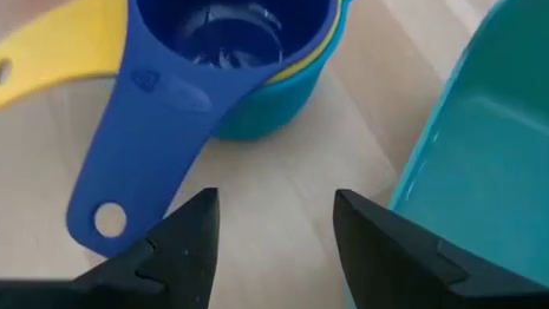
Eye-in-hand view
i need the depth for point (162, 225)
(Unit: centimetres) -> 8.1 cm
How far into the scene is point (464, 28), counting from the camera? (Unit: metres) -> 0.221 m
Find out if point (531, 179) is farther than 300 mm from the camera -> No
